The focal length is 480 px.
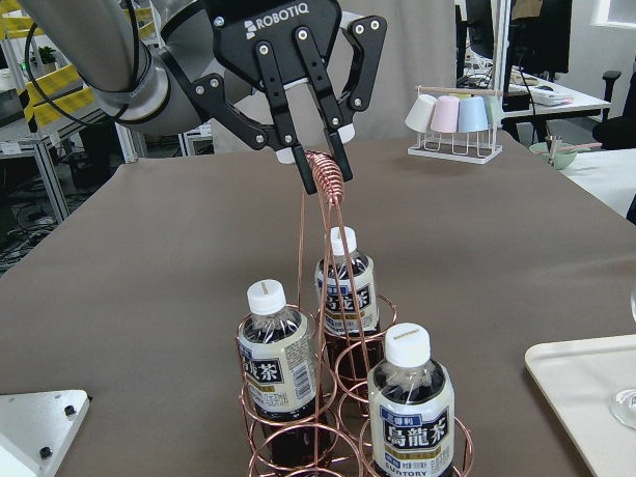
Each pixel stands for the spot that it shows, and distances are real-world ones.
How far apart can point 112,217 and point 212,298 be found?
0.501 metres

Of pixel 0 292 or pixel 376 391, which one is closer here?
pixel 376 391

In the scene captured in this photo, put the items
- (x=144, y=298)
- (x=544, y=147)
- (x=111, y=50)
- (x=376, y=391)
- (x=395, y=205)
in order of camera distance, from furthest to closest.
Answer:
1. (x=544, y=147)
2. (x=395, y=205)
3. (x=144, y=298)
4. (x=111, y=50)
5. (x=376, y=391)

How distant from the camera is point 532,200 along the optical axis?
1021 millimetres

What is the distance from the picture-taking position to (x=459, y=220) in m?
0.967

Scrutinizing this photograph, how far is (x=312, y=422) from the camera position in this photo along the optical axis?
0.423 meters

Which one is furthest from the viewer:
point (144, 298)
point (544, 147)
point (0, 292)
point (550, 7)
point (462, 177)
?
point (550, 7)

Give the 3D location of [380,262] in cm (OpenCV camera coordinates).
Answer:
(11.0, 4.3, 84.7)

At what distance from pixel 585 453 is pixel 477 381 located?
13.4 centimetres

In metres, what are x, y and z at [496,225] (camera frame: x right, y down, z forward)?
(0.347, -0.025, 0.934)

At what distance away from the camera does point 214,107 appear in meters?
0.316

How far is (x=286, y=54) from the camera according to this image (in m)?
0.308

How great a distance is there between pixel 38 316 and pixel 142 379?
28.3cm

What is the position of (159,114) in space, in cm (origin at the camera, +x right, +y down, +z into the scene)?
(-20.1, -15.7, 60.8)

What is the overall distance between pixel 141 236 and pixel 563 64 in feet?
6.132

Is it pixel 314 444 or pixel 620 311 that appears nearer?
pixel 314 444

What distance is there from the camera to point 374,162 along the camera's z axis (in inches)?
52.75

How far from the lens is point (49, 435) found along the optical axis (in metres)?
0.550

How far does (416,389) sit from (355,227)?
67.4cm

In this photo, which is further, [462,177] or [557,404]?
[462,177]

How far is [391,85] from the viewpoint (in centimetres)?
202.6

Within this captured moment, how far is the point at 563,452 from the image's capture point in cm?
47.9

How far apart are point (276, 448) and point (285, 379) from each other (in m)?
0.089
